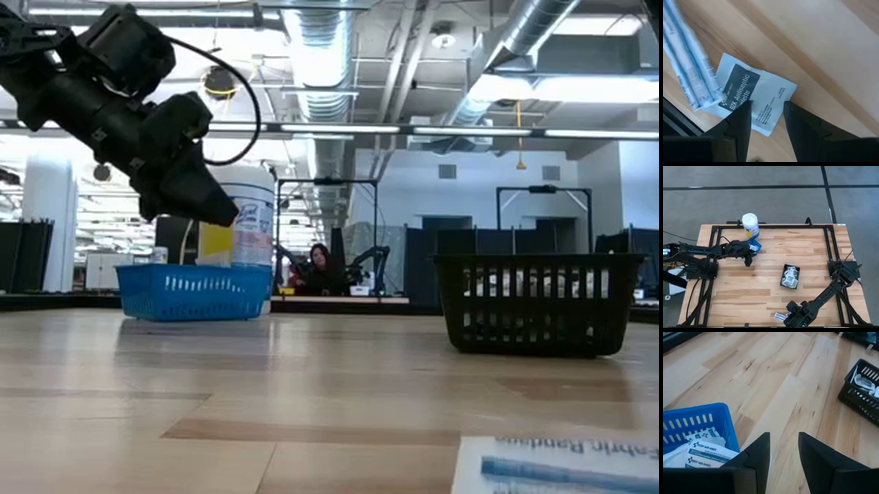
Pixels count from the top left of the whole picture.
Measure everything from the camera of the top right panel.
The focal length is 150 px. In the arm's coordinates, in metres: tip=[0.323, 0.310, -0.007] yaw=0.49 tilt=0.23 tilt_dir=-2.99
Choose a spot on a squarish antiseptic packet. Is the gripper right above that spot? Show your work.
Squarish antiseptic packet: at (754, 101)
Where the gripper would land: (769, 106)
Error right in the picture ≈ -0.011 m
Error up in the picture ≈ 0.006 m
Picture right, in the arm's axes = (cos(yaw), sin(yaw)) = (cos(0.49), sin(0.49)) = (0.882, 0.471)
Picture up, in the arm's axes = (-sin(yaw), cos(yaw)) = (-0.471, 0.882)
Move = error right · picture right + error up · picture up = -0.011 · (0.882, 0.471) + 0.006 · (-0.471, 0.882) = (-0.013, 0.000) m
New position = tip + move = (0.323, 0.310) + (-0.013, 0.000) = (0.310, 0.310) m
Distance to move = √((-0.013)² + 0.000²) = 0.013 m
Lined up (within 0.02 m)? 0.013 < 0.02, so yes
